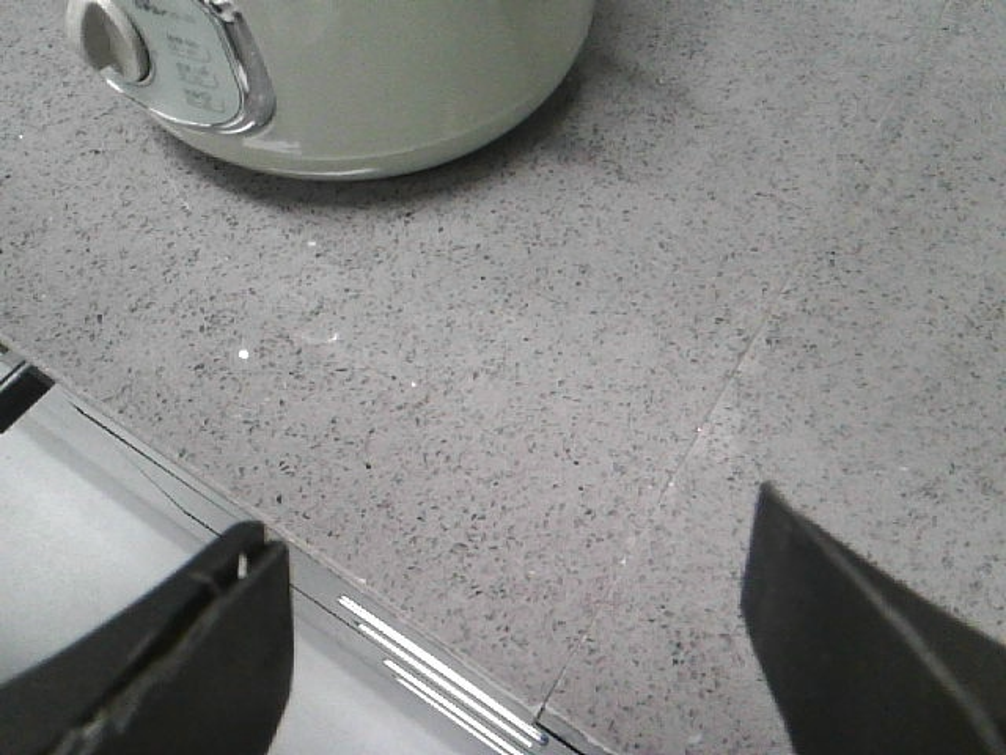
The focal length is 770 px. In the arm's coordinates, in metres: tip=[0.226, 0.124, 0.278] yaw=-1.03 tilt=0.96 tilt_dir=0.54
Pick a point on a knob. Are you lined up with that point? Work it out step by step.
Knob: pixel (102, 32)
Where the gripper would land if it went straight down: (520, 746)
Error right in the picture ≈ -0.152 m
Error up in the picture ≈ 0.234 m
Picture right, in the arm's axes = (cos(yaw), sin(yaw)) = (cos(-1.03), sin(-1.03)) = (0.515, -0.857)
Picture up, in the arm's axes = (-sin(yaw), cos(yaw)) = (0.857, 0.515)
Move = error right × picture right + error up × picture up = -0.152 × (0.515, -0.857) + 0.234 × (0.857, 0.515) = (0.122, 0.251) m
Target = tip + move = (0.226, 0.124) + (0.122, 0.251) = (0.348, 0.375) m
Length of the move = √(0.122² + 0.251²) = 0.279 m
Lined up (within 0.02 m)? 0.279 ≥ 0.02, so no
